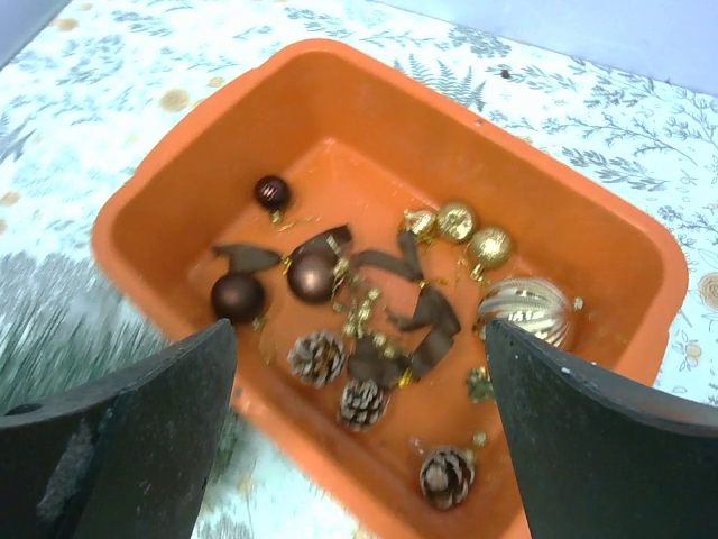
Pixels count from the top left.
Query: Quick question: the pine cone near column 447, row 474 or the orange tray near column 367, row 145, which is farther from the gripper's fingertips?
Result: orange tray
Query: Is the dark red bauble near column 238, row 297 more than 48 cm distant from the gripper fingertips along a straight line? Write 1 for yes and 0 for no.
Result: 0
